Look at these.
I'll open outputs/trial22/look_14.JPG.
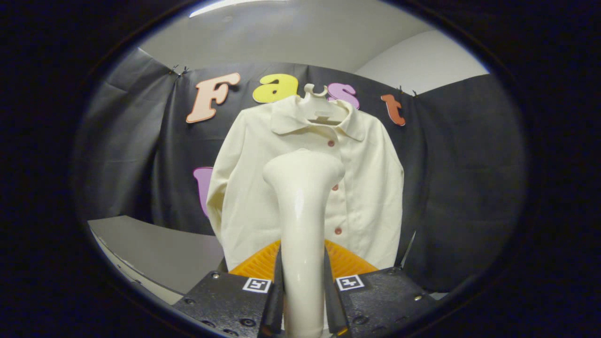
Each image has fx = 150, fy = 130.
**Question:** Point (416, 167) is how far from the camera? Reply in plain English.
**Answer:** By my estimate, point (416, 167) is 768 mm from the camera.

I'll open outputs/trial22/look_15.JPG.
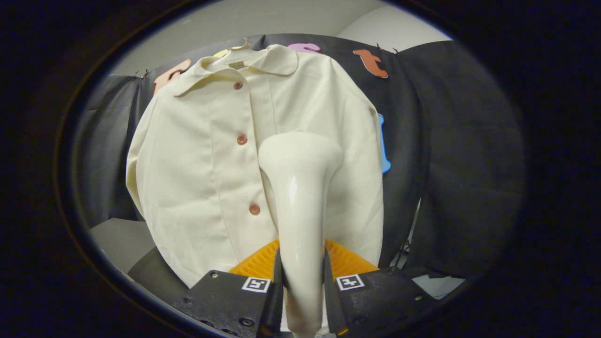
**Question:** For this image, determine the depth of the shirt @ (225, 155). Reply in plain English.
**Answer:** From where the picture was taken, the shirt @ (225, 155) is about 174 mm away.

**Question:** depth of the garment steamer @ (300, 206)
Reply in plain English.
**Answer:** Relative to the camera, the garment steamer @ (300, 206) sits at a depth of 107 mm.

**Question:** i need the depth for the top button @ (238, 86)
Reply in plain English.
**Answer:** The z-distance from the camera to the top button @ (238, 86) is 177 mm.

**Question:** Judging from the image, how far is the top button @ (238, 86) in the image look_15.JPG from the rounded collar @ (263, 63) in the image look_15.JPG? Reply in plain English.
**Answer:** The top button @ (238, 86) in the image look_15.JPG and the rounded collar @ (263, 63) in the image look_15.JPG sit about 65 mm from each other.

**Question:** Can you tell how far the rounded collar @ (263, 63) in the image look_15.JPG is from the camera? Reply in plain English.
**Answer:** Measured from the camera, the rounded collar @ (263, 63) in the image look_15.JPG is 179 mm away.

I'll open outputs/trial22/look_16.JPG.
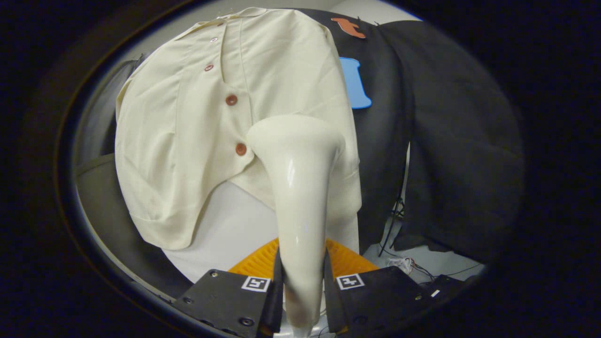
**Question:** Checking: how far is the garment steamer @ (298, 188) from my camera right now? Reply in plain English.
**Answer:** The distance between the lens and the garment steamer @ (298, 188) is 109 mm.

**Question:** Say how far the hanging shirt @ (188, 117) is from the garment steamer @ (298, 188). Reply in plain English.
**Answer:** Going straight from the hanging shirt @ (188, 117) to the garment steamer @ (298, 188) covers 176 mm.

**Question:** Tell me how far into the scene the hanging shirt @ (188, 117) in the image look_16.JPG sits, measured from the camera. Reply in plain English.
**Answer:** The hanging shirt @ (188, 117) in the image look_16.JPG appears at a camera distance of 143 mm.

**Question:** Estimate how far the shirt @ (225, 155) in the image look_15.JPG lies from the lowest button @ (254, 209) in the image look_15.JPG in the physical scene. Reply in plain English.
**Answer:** The straight-line distance between the lowest button @ (254, 209) in the image look_15.JPG and the shirt @ (225, 155) in the image look_15.JPG is 85 mm.

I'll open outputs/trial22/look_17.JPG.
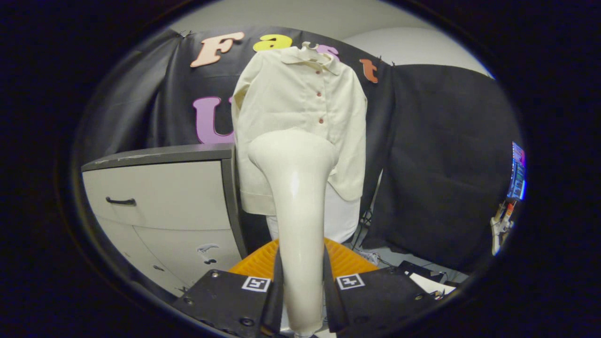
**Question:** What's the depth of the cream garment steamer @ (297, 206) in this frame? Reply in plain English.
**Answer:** The distance from the camera to the cream garment steamer @ (297, 206) is 110 mm.

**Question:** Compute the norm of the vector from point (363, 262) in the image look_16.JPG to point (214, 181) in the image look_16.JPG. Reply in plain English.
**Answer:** The distance from point (363, 262) in the image look_16.JPG to point (214, 181) in the image look_16.JPG is 184 mm.

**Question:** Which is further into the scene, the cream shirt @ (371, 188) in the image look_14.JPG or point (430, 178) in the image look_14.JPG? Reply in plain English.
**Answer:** Comparing how far the cream shirt @ (371, 188) in the image look_14.JPG and point (430, 178) in the image look_14.JPG are from the camera, the farther is point (430, 178) in the image look_14.JPG.

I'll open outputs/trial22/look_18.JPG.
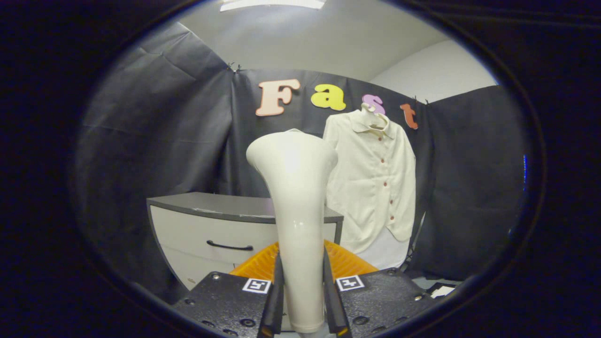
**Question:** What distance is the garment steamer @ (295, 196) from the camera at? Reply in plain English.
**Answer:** The garment steamer @ (295, 196) sits 109 mm from the camera.

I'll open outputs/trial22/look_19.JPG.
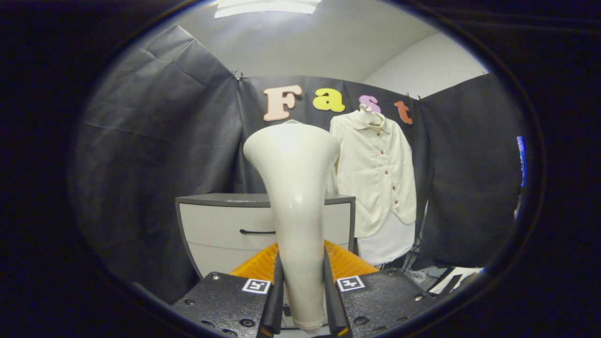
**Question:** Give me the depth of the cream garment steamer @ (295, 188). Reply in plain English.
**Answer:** The distance between the lens and the cream garment steamer @ (295, 188) is 108 mm.

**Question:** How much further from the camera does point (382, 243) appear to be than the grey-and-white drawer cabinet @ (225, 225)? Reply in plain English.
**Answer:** Point (382, 243) is more remote from the camera than the grey-and-white drawer cabinet @ (225, 225) by 156 mm.

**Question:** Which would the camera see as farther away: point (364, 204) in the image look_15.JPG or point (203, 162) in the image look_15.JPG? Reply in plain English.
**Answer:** Of point (364, 204) in the image look_15.JPG and point (203, 162) in the image look_15.JPG, the one with the larger depth is point (364, 204) in the image look_15.JPG.

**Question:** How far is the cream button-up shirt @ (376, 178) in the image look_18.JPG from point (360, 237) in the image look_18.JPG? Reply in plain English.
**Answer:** Measured point to point, the cream button-up shirt @ (376, 178) in the image look_18.JPG and point (360, 237) in the image look_18.JPG are 242 mm apart.

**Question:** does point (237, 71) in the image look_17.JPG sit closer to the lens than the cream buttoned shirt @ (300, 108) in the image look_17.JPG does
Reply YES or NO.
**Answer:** NO.

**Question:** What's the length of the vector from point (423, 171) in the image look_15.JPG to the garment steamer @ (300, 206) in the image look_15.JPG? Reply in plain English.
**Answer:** Going straight from point (423, 171) in the image look_15.JPG to the garment steamer @ (300, 206) in the image look_15.JPG covers 862 mm.

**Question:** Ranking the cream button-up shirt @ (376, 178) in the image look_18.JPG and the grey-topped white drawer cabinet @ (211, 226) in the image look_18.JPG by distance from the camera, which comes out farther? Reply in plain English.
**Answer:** Of the cream button-up shirt @ (376, 178) in the image look_18.JPG and the grey-topped white drawer cabinet @ (211, 226) in the image look_18.JPG, the one with the larger depth is the cream button-up shirt.

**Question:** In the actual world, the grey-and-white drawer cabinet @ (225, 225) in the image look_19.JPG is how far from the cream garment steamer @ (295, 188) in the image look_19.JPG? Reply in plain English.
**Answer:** The Euclidean distance from the grey-and-white drawer cabinet @ (225, 225) in the image look_19.JPG to the cream garment steamer @ (295, 188) in the image look_19.JPG measures 335 mm.

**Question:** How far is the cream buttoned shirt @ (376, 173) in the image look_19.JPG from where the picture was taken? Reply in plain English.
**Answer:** From the lens, the cream buttoned shirt @ (376, 173) in the image look_19.JPG is about 572 mm away.

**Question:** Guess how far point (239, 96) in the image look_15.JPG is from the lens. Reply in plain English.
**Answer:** Point (239, 96) in the image look_15.JPG lies at roughly 178 mm from the camera.

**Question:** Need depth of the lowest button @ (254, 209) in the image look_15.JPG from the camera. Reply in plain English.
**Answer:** The lowest button @ (254, 209) in the image look_15.JPG sits 176 mm from the camera.

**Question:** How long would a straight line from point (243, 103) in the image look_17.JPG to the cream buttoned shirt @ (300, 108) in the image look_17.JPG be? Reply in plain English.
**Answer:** Point (243, 103) in the image look_17.JPG and the cream buttoned shirt @ (300, 108) in the image look_17.JPG sit about 155 mm from each other.

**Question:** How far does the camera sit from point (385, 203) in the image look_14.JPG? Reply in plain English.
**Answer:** The z-distance from the camera to point (385, 203) in the image look_14.JPG is 310 mm.

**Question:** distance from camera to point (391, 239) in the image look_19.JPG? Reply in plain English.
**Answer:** Along the camera's viewing axis, point (391, 239) in the image look_19.JPG is 508 mm out.

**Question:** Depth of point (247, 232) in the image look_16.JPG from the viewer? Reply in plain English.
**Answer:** The range from the camera to point (247, 232) in the image look_16.JPG is 182 mm.

